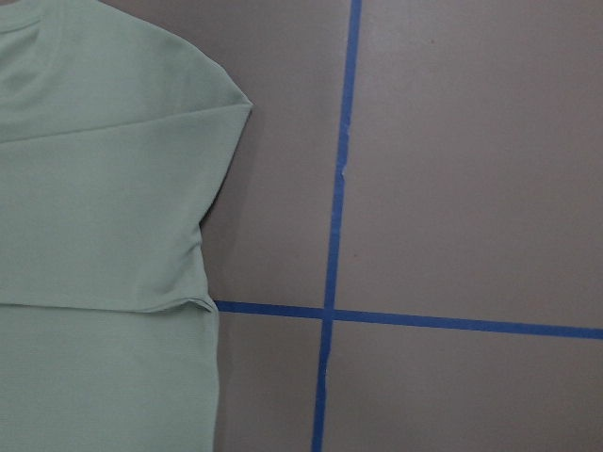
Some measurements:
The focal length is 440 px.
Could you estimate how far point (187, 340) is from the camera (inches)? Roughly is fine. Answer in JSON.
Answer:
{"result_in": 16}
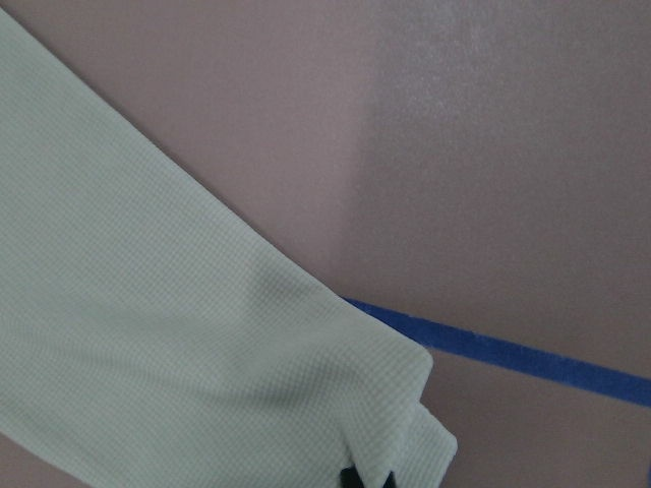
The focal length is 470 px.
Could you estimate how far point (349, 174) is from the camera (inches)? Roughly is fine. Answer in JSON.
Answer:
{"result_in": 7}
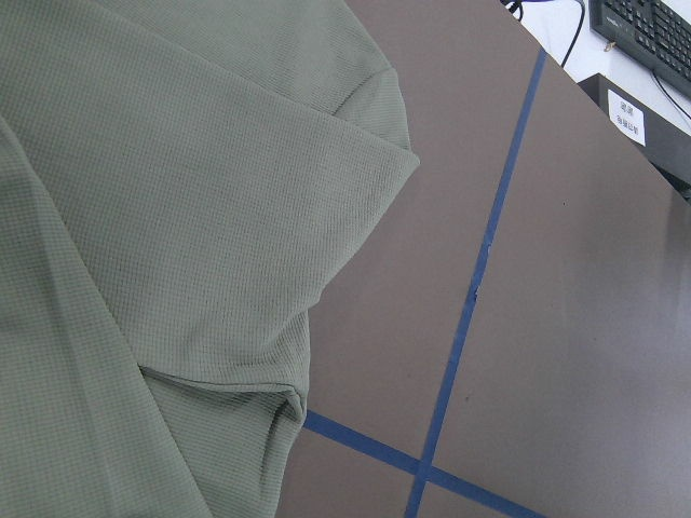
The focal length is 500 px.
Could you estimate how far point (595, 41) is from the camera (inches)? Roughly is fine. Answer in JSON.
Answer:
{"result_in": 29}
